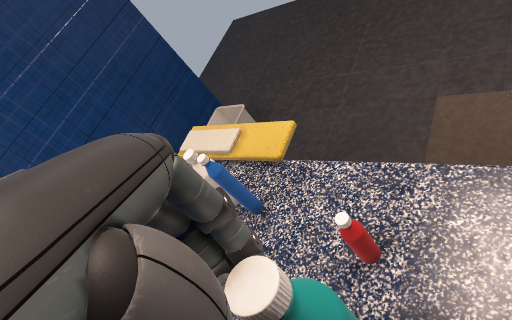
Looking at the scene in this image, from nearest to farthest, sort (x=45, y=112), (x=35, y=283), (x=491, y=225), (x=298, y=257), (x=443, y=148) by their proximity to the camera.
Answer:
(x=35, y=283), (x=491, y=225), (x=298, y=257), (x=443, y=148), (x=45, y=112)

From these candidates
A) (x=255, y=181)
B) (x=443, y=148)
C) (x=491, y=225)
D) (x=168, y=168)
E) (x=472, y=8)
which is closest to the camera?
(x=168, y=168)

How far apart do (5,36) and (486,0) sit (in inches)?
110.97

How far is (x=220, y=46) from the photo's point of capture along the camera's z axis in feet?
12.793

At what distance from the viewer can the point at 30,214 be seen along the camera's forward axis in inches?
2.80

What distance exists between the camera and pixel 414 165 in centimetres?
84.7

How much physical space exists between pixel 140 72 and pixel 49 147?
0.803 m

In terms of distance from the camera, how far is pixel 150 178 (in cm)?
11.4

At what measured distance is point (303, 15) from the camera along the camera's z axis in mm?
3307

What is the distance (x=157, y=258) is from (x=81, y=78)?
239.3 cm

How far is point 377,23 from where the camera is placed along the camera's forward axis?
2.643m

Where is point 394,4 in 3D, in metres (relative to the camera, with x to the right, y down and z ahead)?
(1.056, -1.185, 2.664)

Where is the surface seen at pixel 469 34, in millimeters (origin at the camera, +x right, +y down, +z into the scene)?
(1289, -758, 2110)

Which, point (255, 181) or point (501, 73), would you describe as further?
point (501, 73)

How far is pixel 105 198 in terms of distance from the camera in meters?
0.090

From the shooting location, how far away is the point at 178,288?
0.287ft

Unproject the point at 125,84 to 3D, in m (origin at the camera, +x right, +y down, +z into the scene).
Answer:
(-0.894, -0.517, 2.393)

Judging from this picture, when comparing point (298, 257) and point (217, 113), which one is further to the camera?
point (217, 113)

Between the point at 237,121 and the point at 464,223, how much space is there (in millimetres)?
1764

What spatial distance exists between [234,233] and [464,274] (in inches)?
25.61

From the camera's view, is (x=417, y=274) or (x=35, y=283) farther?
(x=417, y=274)

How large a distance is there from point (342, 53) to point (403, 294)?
2.270 metres

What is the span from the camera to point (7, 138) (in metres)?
1.876
